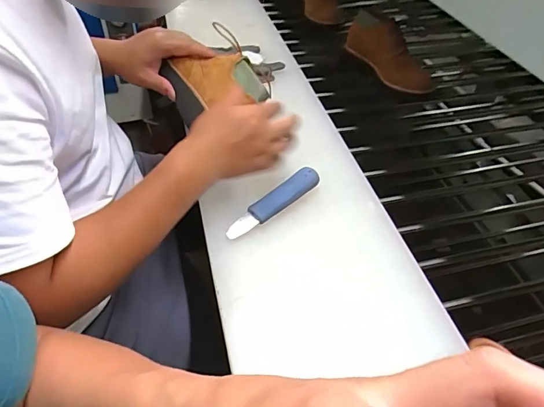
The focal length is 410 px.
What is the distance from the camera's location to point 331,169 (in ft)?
1.928

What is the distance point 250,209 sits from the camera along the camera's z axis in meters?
0.521

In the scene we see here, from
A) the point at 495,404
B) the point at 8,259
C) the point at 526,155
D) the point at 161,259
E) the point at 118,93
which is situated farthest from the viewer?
the point at 118,93

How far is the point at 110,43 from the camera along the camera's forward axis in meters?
0.610

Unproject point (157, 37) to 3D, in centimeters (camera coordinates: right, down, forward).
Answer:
(-16.4, -23.6, 58.2)

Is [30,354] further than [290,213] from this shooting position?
No

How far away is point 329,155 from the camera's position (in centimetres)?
58.9

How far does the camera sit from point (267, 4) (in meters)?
1.222

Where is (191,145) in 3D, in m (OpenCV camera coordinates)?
(-0.091, -0.066, 0.464)

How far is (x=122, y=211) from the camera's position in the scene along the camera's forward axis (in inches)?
17.09

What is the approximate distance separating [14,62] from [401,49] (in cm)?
72.9

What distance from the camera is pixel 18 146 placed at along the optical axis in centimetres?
32.4

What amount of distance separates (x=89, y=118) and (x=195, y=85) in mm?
175

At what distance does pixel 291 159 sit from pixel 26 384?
37.7cm

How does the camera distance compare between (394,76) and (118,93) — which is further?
(118,93)

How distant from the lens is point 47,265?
357 mm

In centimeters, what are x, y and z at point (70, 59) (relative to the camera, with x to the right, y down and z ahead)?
(-22.7, -16.3, 46.1)

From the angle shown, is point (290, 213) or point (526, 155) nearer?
point (290, 213)

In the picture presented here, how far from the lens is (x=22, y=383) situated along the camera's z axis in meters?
0.285

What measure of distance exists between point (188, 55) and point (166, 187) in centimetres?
26.2

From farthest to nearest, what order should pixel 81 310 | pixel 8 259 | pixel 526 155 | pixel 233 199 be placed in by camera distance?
pixel 526 155
pixel 233 199
pixel 81 310
pixel 8 259

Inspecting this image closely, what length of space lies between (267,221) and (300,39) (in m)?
0.722

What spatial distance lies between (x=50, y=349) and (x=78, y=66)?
0.325 meters
